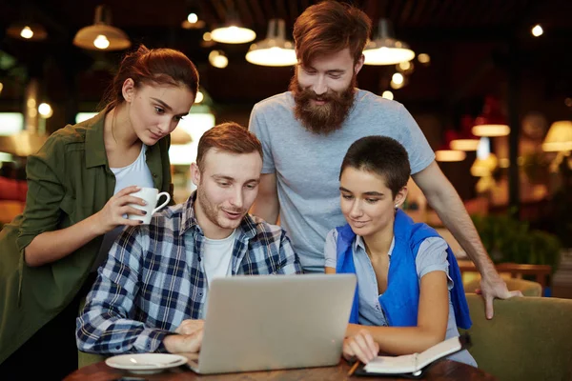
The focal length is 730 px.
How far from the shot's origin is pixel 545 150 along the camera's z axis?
1030 cm

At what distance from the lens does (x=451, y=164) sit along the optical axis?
15.9 meters

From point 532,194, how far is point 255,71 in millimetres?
5412

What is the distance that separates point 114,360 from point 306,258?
40.5 inches

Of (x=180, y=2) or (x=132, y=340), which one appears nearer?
(x=132, y=340)

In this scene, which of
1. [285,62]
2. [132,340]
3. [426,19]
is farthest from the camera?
[426,19]

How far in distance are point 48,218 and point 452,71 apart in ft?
39.3

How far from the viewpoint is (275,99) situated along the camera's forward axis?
273 cm

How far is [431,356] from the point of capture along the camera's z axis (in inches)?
66.8

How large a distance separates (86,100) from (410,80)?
622cm

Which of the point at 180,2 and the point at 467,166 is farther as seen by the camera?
the point at 467,166

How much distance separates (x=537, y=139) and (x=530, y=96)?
0.72 metres

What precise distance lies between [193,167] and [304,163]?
480 millimetres

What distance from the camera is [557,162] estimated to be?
9656mm

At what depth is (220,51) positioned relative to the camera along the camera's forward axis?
8609 millimetres

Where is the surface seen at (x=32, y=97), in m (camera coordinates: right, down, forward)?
(-3.39, -1.25, 9.85)

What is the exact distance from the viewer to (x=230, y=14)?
6.01 meters

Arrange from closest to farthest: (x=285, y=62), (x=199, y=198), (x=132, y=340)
1. (x=132, y=340)
2. (x=199, y=198)
3. (x=285, y=62)

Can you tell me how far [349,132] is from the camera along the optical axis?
2621 mm

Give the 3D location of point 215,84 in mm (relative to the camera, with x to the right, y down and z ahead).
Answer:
(-1359, -2062, 14250)

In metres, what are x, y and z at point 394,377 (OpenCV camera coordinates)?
(0.25, 0.44, 1.73)

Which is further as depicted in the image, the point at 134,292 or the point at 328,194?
the point at 328,194

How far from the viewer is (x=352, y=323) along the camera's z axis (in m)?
2.18
